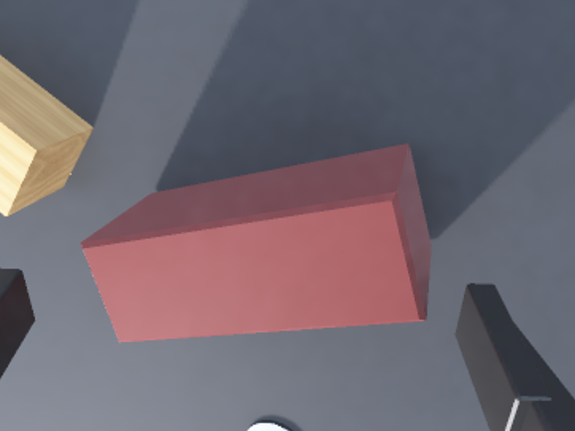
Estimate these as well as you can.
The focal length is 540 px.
Where along the depth axis is the block @ (270,252), counting from the camera, in cm? Answer in JSON. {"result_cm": 12.8}
Estimate the camera's range to the spot at (524,269). Answer in cm. Answer in JSON. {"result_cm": 15.7}
Estimate how far from the lens the spot at (2,231) is. Answer in cm. Answer in JSON. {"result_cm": 20.7}
What's the camera depth reading for the spot at (469,392), in cm? Answer in JSON. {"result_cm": 17.7}
Which one is closer to the lens, the spot at (459,204) or the spot at (19,353), in this image? Answer in JSON. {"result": "spot at (459,204)"}
Less than 30 cm between the lens and the spot at (547,126)? Answer in JSON. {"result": true}
